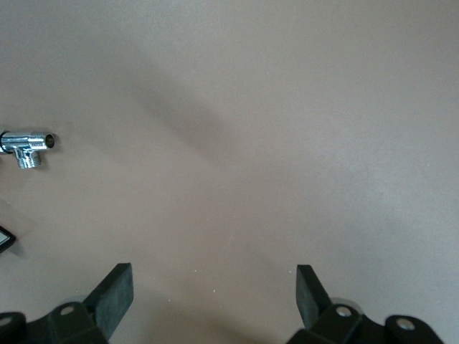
The small chrome pipe fitting at [29, 143] is located 24 cm from the end effector's fingertips.
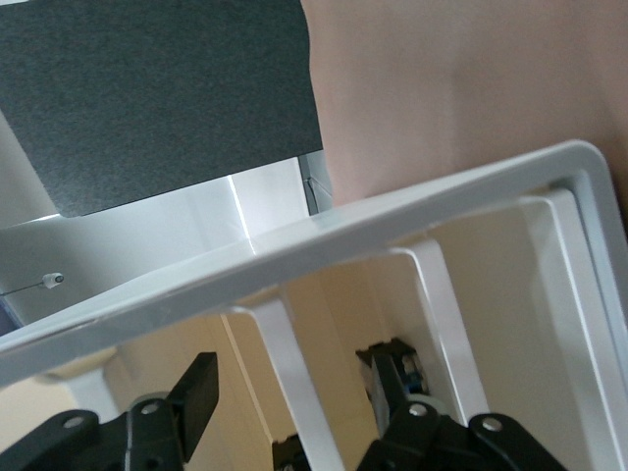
The white divider bar at [294, 392] is located 2 cm from the end effector's fingertips.
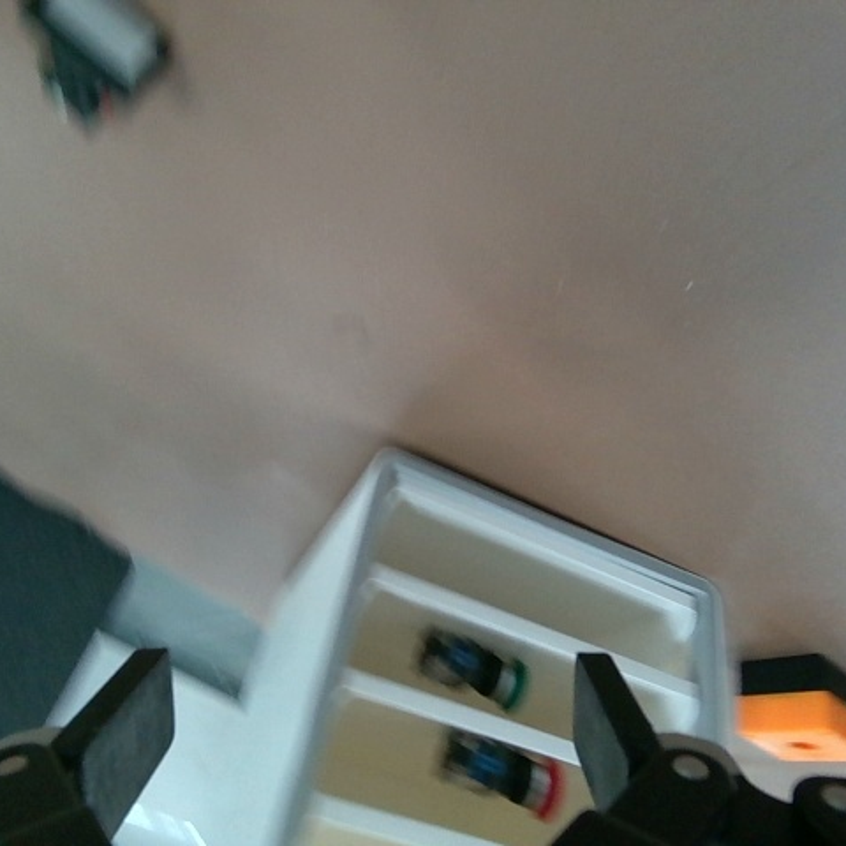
The red-capped button at [503, 776] is located 33 cm from the end effector's fingertips.
